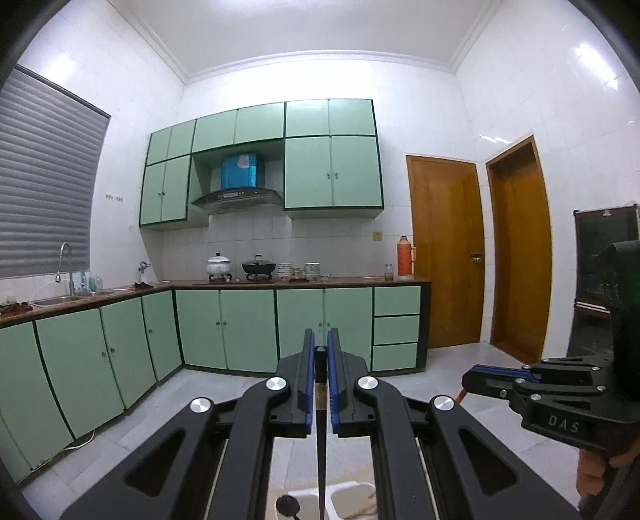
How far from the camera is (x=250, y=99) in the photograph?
2254mm

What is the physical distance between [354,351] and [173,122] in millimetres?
3312

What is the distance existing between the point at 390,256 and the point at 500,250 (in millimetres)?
1248

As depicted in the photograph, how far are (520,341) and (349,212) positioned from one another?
2168 millimetres

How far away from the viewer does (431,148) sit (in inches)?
87.33

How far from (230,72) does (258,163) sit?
1683 mm

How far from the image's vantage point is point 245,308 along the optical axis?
184.9 centimetres

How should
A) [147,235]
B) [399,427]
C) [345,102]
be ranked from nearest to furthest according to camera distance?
[399,427] < [345,102] < [147,235]

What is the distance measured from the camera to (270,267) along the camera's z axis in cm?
205.9

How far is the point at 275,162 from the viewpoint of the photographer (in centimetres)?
229.4

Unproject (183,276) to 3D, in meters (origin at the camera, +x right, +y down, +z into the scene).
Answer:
(-1.495, 0.049, 2.396)

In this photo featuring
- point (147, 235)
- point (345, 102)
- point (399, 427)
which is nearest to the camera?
point (399, 427)

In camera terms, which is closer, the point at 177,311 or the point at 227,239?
the point at 177,311

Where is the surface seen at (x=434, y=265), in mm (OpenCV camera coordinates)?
(1153, -71, 2286)

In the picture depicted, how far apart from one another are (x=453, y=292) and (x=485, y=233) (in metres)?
0.774

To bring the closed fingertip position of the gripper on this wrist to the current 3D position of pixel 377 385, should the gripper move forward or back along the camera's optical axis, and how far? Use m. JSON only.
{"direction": "back", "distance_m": 0.056}

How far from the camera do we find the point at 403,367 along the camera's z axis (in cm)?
181.2

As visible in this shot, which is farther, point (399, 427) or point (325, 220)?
point (325, 220)

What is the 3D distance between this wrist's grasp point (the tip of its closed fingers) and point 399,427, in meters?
0.080

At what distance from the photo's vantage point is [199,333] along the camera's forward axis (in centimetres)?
188.5

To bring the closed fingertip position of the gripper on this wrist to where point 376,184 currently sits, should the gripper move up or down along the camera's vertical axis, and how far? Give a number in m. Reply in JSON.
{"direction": "up", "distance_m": 0.736}

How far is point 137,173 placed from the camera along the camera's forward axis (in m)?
1.837

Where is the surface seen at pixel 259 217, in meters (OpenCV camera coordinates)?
(-0.598, -0.538, 2.341)

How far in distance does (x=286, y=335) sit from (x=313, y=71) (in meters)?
2.915

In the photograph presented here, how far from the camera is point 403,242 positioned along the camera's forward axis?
190.4 centimetres

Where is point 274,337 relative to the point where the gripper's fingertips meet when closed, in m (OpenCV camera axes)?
(-0.356, 0.479, 1.722)
